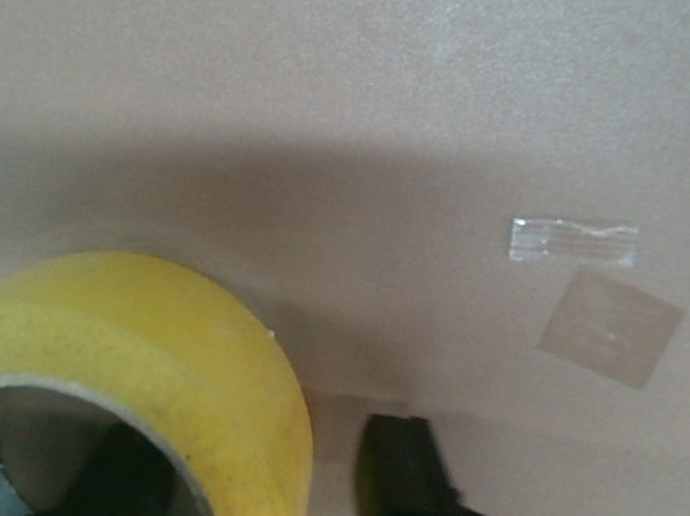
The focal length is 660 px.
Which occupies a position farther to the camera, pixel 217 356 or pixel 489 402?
pixel 489 402

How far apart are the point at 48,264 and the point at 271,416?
0.069 m

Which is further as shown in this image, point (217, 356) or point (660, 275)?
point (660, 275)

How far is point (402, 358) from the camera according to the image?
17.4 cm

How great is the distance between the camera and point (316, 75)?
0.519 feet

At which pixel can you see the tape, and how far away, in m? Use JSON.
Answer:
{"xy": [101, 372], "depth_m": 0.123}

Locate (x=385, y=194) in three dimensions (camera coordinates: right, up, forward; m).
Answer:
(0.010, 0.016, 0.164)

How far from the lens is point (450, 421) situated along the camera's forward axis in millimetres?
177

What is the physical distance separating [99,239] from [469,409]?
0.107 meters

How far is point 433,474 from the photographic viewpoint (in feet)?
0.415

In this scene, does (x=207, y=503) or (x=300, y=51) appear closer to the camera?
(x=207, y=503)

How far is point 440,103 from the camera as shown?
159 mm

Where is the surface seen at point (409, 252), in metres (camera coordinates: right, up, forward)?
(0.016, 0.001, 0.167)

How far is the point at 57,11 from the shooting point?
156 mm

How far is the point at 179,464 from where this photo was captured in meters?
0.128

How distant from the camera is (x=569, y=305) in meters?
0.170

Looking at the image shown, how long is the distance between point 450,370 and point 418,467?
4.9 cm
